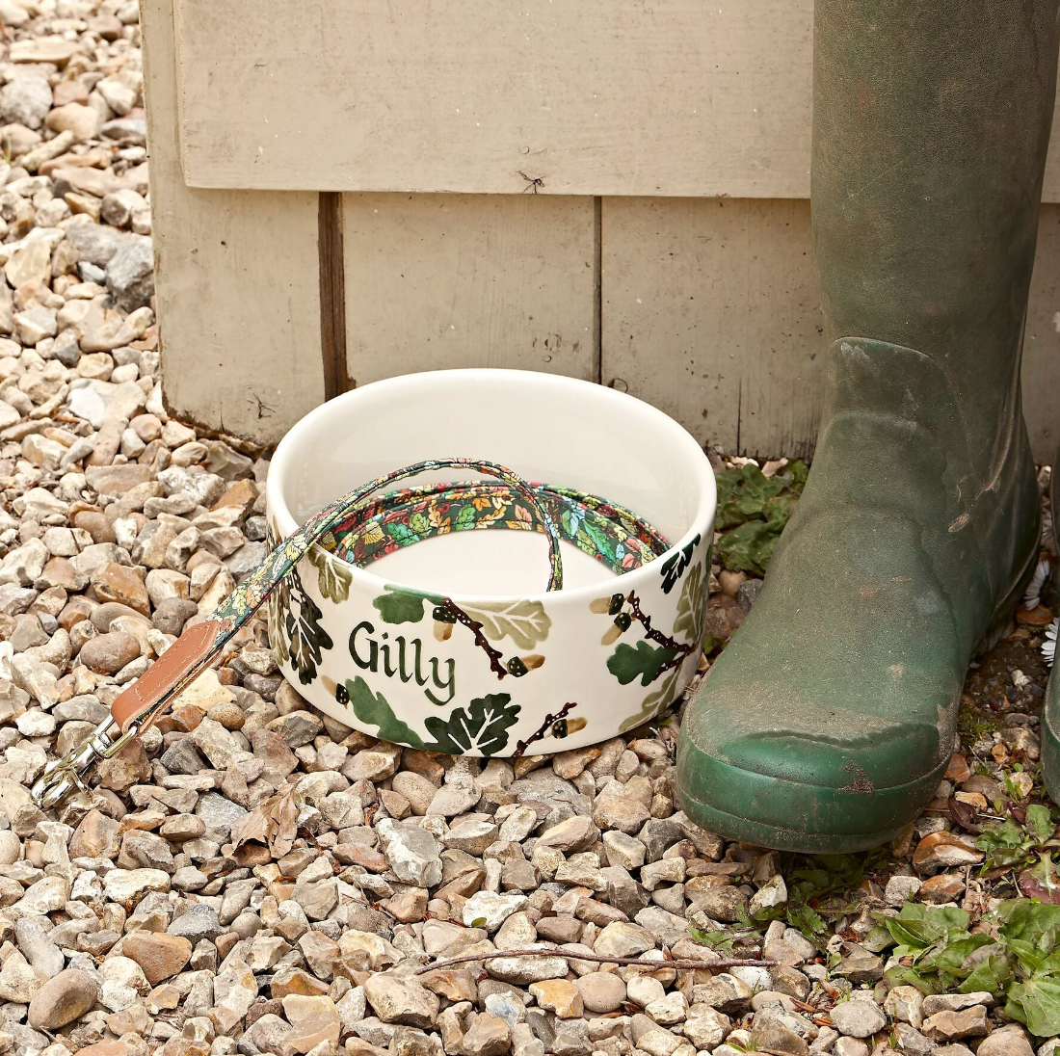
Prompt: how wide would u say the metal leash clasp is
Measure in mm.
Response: 18 mm.

